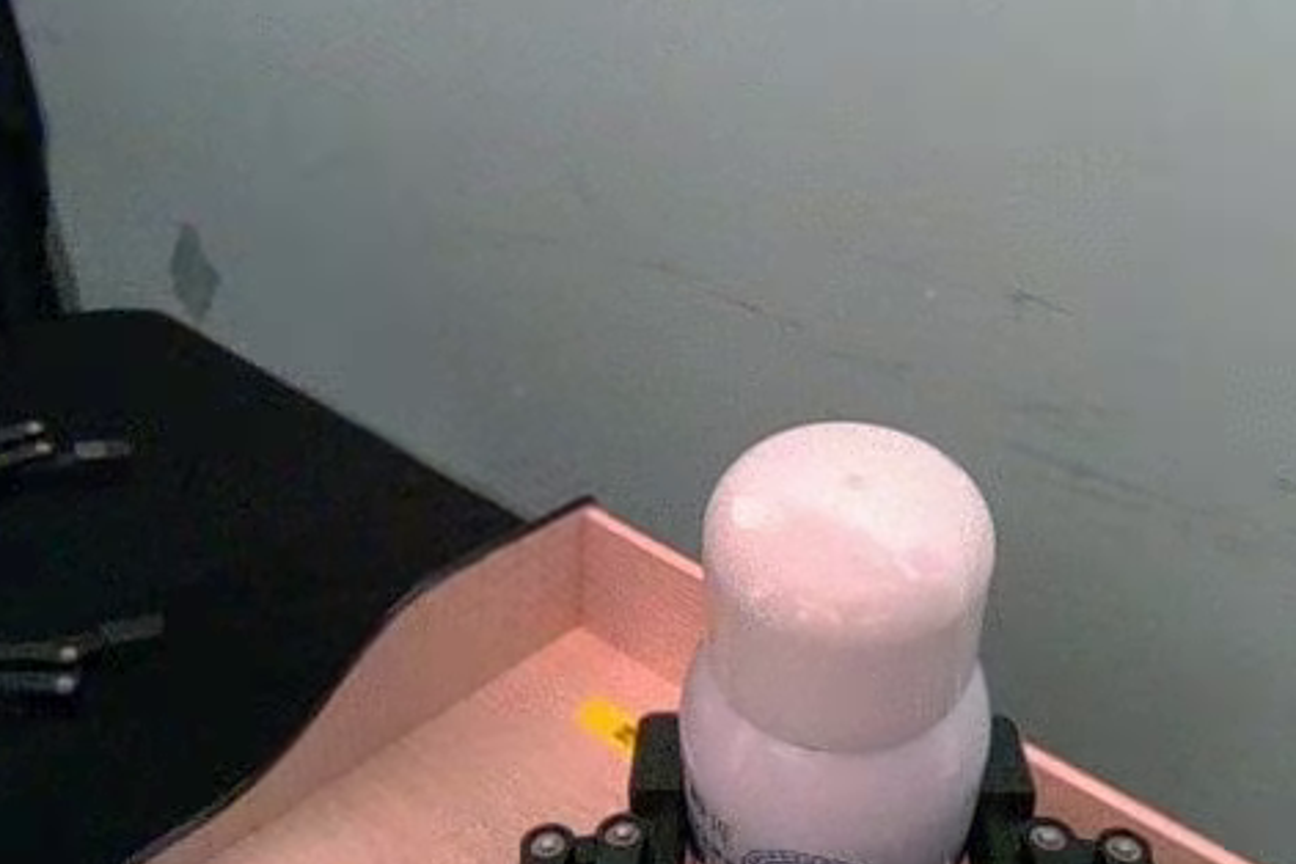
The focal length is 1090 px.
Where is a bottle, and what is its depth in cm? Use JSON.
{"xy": [835, 714], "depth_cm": 11.9}
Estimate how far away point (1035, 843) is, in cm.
13.8
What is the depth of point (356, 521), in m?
0.611
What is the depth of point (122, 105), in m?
0.759
